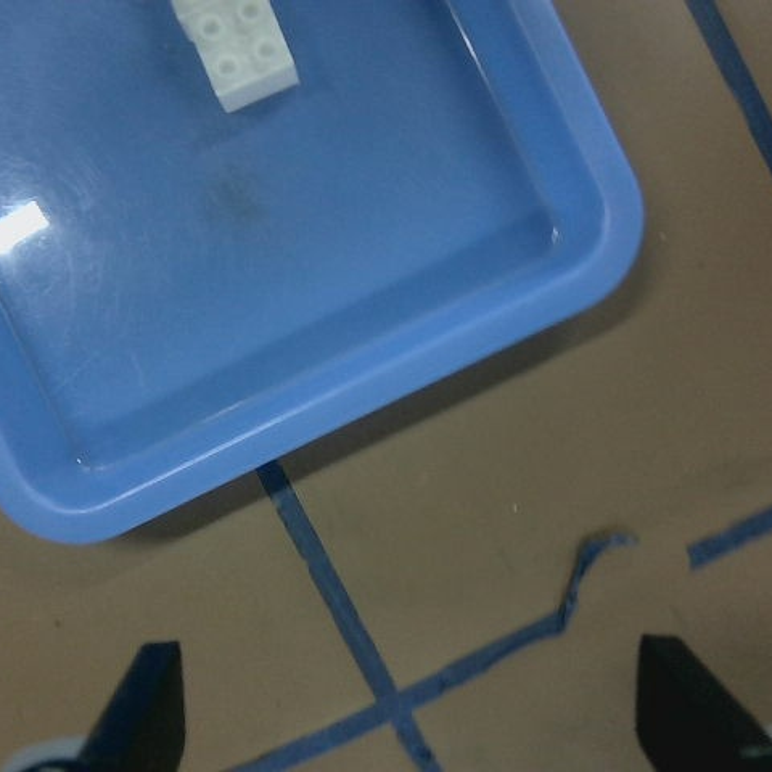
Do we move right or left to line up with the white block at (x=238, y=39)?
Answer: Left
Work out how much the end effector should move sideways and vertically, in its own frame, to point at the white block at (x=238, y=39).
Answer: Left 5.4 centimetres, then up 17.3 centimetres
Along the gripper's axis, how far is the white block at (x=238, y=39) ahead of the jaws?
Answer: About 14.0 centimetres
